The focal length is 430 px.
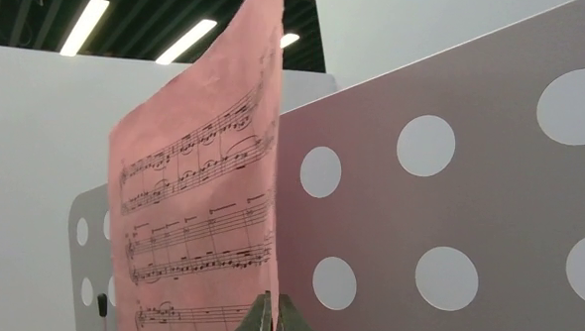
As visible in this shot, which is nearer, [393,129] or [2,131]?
[393,129]

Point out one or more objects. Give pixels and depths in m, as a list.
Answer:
- desk (486,192): 0.127 m

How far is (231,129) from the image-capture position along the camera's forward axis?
0.505 feet

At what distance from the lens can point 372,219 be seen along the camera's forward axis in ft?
0.493

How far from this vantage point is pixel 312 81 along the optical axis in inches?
32.84

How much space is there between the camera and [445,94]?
13.8 cm

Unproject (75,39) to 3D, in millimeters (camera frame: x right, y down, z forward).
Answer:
(-1566, -911, 3112)

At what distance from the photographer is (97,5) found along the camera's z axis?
2.801 metres

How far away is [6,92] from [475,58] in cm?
59.6

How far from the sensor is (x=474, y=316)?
12.5cm

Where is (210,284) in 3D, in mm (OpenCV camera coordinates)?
(-32, 46, 164)

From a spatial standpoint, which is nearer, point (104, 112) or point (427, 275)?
point (427, 275)

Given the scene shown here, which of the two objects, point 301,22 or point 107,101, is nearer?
point 107,101

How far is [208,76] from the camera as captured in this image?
0.166 m

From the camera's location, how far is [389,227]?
0.146 meters

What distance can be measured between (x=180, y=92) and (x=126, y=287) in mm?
108

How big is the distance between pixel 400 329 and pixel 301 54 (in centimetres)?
356.8

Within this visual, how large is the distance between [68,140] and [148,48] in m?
3.106
